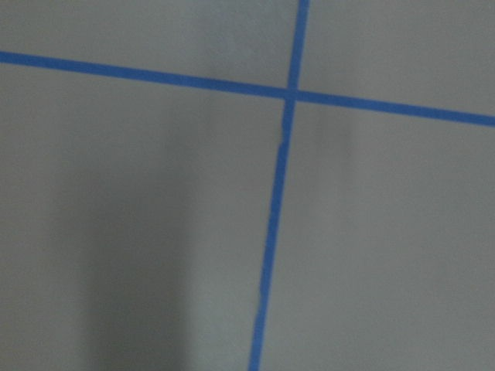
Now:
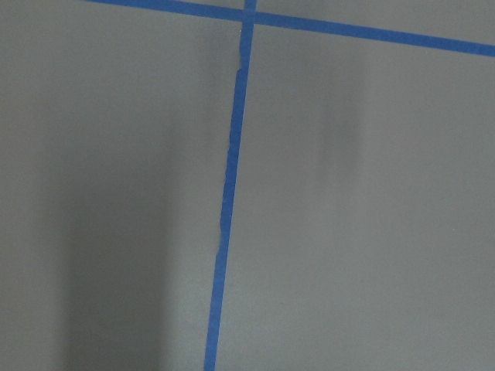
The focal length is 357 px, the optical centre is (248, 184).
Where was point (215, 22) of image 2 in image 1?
[260, 99]
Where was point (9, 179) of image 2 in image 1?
[64, 245]
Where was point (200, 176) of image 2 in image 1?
[243, 242]
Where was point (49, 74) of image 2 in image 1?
[105, 147]
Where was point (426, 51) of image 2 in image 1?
[455, 125]
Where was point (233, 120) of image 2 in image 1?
[275, 189]
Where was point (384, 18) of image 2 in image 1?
[416, 95]
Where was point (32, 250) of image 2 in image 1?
[82, 312]
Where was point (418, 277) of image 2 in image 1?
[449, 340]
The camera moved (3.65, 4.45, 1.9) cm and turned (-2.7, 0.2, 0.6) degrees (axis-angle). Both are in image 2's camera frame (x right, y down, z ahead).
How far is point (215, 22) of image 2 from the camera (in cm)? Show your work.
In image 1: (260, 99)
Lens distortion: small
With the camera's turn undone = (260, 99) rotated by (2.7, -0.2, -0.6) degrees = (258, 81)
Parallax in y = 81 - 22 = 59 px
Pixels from centre = 81 - 184 = -103 px
Depth = (focal length * move down - pixels from centre * move ahead) / parallax = (357 * 4.45 - (-103) * 1.9) / 59 = (1588.65 - (-195.7)) / 59 = 1784.35 / 59 = 30.2 cm
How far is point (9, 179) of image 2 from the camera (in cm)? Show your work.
In image 1: (64, 245)
Lens distortion: small
With the camera's turn undone = (64, 245) rotated by (2.7, -0.2, -0.6) degrees = (64, 230)
Parallax in x = 64 - 9 = 55 px
Pixels from centre = 64 - 248 = -184 px
Depth = (focal length * move right - pixels from centre * move ahead) / parallax = (357 * 3.65 - (-184) * 1.9) / 55 = (1303.05 - (-349.6)) / 55 = 1652.65 / 55 = 30.0 cm
